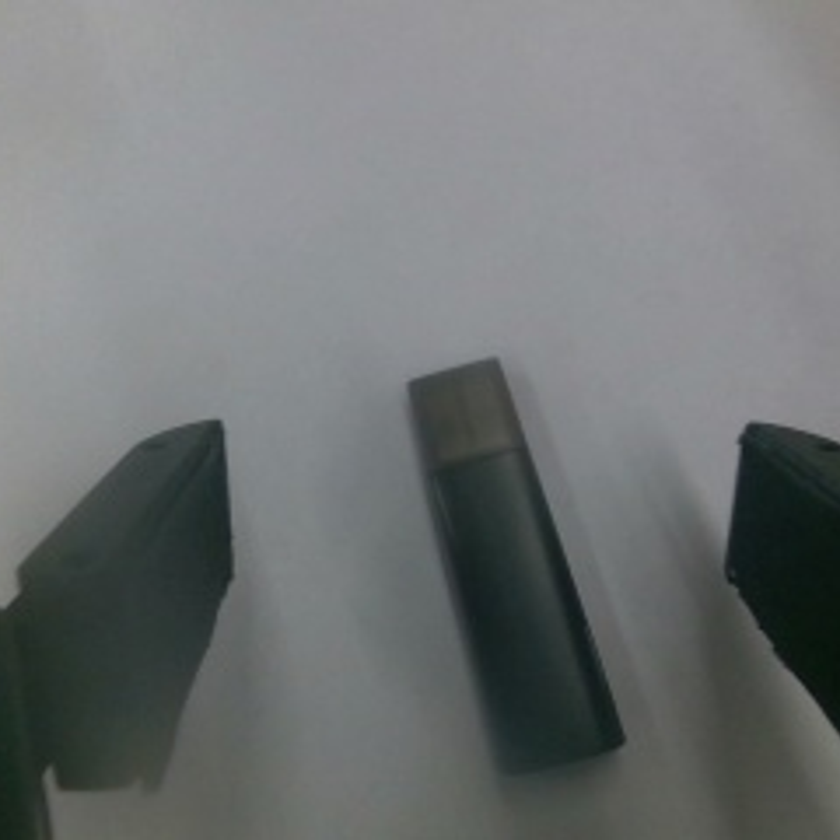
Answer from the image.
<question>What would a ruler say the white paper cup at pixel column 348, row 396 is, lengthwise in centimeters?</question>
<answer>Not found.</answer>
